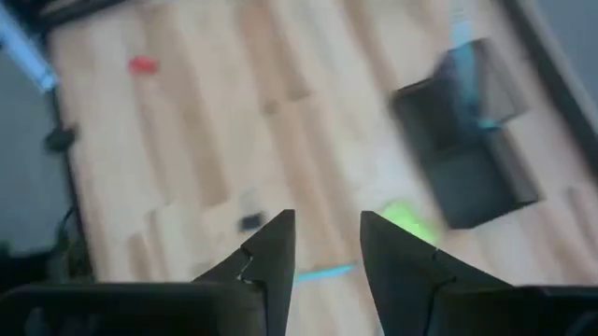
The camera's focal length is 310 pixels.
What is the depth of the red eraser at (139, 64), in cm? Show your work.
Physical size ≈ 5.0 cm
Edges: (129, 64), (158, 64)
Apparent size = 158 - 129 = 29 px
Depth = focal length × physical size / apparent size = 310 × 5.0 / 29 = 53.4 cm
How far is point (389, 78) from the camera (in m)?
0.465
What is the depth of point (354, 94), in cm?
46.6
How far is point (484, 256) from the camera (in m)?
0.410
